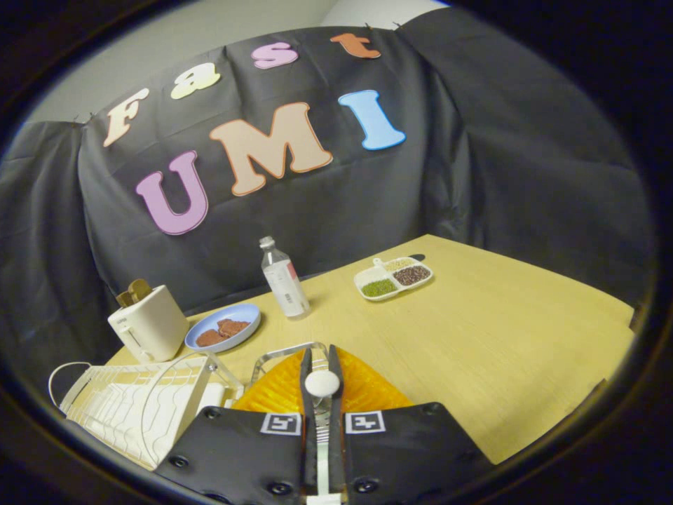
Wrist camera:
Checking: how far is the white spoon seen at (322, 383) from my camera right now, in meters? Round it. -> roughly 0.09 meters
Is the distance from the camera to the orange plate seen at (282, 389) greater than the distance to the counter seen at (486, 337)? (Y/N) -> N
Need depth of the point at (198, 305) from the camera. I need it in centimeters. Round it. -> roughly 77 centimeters
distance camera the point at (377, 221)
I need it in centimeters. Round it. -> roughly 73 centimeters
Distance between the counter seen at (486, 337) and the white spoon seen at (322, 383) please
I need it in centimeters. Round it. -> roughly 26 centimeters
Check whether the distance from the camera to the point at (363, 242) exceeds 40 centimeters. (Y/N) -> Y
